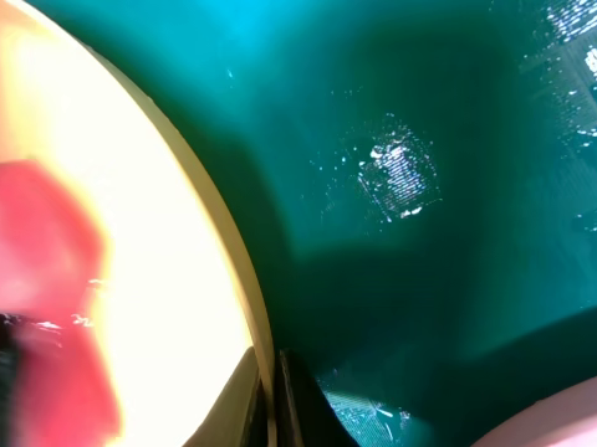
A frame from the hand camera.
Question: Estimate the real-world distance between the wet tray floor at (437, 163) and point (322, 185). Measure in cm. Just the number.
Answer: 2.3

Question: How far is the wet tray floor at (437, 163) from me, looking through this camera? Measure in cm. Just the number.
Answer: 7.7

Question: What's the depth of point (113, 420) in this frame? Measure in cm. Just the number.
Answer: 12.0

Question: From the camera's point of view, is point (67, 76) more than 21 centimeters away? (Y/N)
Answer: N

